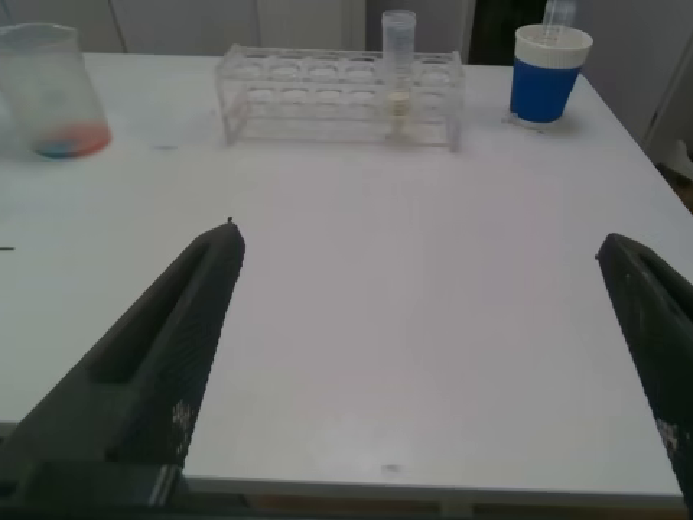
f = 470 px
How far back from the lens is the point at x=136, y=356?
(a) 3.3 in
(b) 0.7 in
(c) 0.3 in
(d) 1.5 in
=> a
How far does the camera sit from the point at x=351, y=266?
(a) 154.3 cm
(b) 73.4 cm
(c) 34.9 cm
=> c
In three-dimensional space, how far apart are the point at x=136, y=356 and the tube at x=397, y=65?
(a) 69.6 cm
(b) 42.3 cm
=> b
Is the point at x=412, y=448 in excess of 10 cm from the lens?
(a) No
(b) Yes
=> b
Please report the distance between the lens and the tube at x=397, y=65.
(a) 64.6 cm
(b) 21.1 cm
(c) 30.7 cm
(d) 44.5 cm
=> d
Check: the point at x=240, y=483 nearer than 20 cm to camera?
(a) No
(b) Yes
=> a
